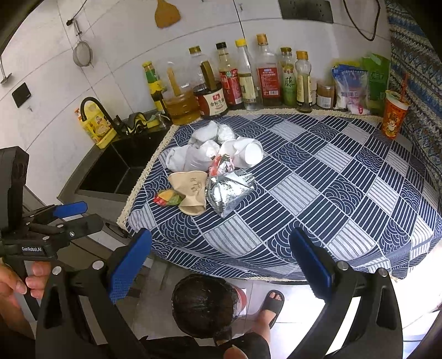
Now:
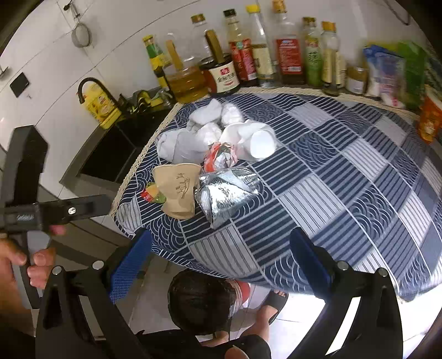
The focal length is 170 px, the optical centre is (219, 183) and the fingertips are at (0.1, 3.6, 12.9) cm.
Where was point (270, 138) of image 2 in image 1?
[258, 149]
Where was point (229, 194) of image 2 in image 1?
[234, 189]
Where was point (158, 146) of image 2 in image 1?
[165, 160]
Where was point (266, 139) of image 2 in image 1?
[256, 149]
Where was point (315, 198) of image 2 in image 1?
[297, 189]
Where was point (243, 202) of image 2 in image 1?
[242, 197]
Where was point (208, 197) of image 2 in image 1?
[219, 192]
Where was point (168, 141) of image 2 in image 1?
[176, 155]
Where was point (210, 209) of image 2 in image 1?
[221, 201]
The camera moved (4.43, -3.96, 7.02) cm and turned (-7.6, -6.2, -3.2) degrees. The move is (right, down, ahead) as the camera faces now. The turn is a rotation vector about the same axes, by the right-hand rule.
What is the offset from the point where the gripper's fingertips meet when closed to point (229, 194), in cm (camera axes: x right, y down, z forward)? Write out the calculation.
In image 1: (234, 189)
Lens distortion: small
Without the rotation = (234, 189) rotated by (7.6, 6.2, 3.2) degrees = (253, 168)
Shift in y = 168 − 194 = -26 px
Pixels from centre = 168 − 183 = -15 px
Depth = (focal length × move down − pixels from centre × move ahead) ÷ shift = (170 × (-3.96) − (-15) × 7.02) ÷ (-26) = (-673.2 − (-105.3)) ÷ (-26) = -567.9 ÷ (-26) = 21.8 cm
Right of the camera = (x − centre x) × depth ÷ focal length = (229 − 219) × 21.8 ÷ 170 = 1.3 cm
Down from the camera = (y − centre y) × depth ÷ focal length = (194 − 183) × 21.8 ÷ 170 = 1.4 cm
Offset = (right, down, depth) − fingertips = (1.3, 1.4, 21.8) − (0.1, 3.6, 12.9) = (1.2, -2.2, 8.9) cm
Would the fingertips close on that exact spot? no
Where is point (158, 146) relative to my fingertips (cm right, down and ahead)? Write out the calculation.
In image 1: (165, 160)
Lens distortion: too large to triangulate
Depth by eye ≈ 31.8 cm
Right of the camera ≈ -12.2 cm
Down from the camera ≈ -7.4 cm
Offset = (right, down, depth) − fingertips = (-12.2, -7.4, 31.8) − (0.1, 3.6, 12.9) = (-12.3, -11.0, 18.9) cm
Would the fingertips close on that exact spot? no
